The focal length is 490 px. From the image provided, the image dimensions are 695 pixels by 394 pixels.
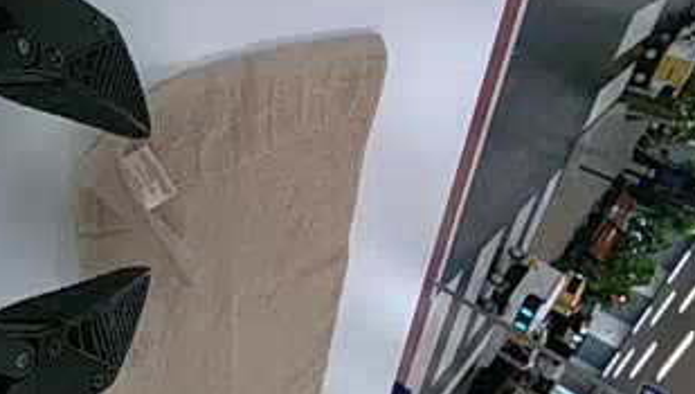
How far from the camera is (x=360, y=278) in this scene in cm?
58.0

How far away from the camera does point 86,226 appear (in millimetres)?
250

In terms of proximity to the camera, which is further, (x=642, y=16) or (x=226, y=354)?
(x=642, y=16)

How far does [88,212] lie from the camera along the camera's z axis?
0.248 m

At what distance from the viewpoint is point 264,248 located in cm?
39.4

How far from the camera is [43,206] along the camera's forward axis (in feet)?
0.755

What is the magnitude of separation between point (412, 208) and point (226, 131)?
1.153 feet

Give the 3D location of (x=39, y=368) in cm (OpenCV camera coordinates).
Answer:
(-8.7, 4.8, 13.2)

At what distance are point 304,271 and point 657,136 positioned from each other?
32.363 ft

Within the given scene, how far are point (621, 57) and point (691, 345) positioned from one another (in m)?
4.609

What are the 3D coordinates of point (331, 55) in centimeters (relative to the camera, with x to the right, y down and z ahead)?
(-1.2, -10.2, 35.1)

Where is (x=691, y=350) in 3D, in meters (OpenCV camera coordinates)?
(5.161, 2.303, 7.502)

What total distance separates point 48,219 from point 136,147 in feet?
0.184

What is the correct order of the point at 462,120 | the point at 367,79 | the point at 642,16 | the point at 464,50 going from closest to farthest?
1. the point at 367,79
2. the point at 464,50
3. the point at 462,120
4. the point at 642,16

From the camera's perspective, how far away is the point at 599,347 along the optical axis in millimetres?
10638

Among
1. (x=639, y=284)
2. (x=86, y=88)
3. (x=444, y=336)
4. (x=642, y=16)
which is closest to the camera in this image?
(x=86, y=88)

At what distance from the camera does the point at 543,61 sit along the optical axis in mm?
3696

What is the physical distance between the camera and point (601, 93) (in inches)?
242.57

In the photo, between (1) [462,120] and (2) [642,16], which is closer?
(1) [462,120]

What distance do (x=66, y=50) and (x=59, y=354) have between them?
88 mm

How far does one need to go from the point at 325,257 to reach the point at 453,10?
268mm

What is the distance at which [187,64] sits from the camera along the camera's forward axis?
0.850 feet

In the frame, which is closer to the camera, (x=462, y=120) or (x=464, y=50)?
(x=464, y=50)
